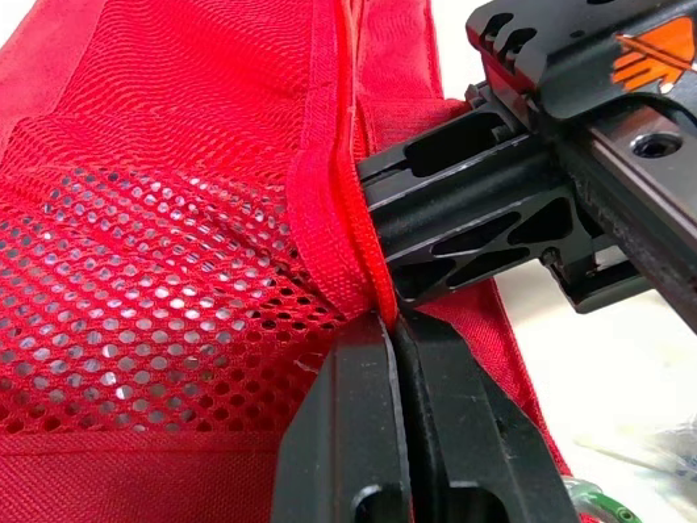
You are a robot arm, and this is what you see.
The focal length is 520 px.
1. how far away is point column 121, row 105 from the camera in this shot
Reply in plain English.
The depth is 173 mm.
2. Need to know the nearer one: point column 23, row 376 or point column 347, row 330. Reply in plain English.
Point column 347, row 330 is closer to the camera.
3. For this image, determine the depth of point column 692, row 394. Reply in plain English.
Roughly 134 mm.
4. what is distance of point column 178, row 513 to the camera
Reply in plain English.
It's about 91 mm away.
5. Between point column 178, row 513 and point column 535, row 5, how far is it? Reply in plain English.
Close to 118 mm.
